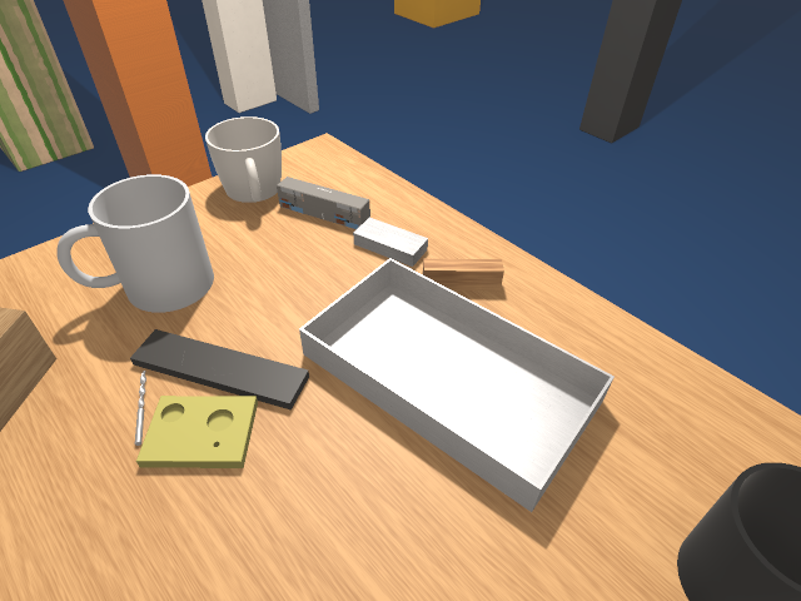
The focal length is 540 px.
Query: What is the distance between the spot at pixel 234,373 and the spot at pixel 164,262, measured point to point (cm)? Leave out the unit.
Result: 11
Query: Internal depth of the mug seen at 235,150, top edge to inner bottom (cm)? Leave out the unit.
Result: 7
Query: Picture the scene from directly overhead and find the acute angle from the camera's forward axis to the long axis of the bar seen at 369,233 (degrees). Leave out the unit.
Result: 61
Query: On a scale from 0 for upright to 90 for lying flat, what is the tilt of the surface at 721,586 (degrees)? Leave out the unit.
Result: 1
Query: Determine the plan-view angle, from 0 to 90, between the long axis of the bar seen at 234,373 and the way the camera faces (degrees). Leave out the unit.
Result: 73
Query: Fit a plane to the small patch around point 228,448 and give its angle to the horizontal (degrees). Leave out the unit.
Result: 0
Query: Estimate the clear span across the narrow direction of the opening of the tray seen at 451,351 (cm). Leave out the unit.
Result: 11
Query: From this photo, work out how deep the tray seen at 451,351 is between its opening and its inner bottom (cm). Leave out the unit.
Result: 3
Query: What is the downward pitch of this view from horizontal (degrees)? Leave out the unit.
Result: 44
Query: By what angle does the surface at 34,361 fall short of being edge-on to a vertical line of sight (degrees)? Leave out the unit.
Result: 0
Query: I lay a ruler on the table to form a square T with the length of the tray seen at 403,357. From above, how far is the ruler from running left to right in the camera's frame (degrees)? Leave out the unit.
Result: 52
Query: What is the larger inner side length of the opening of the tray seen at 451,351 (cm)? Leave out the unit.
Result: 21
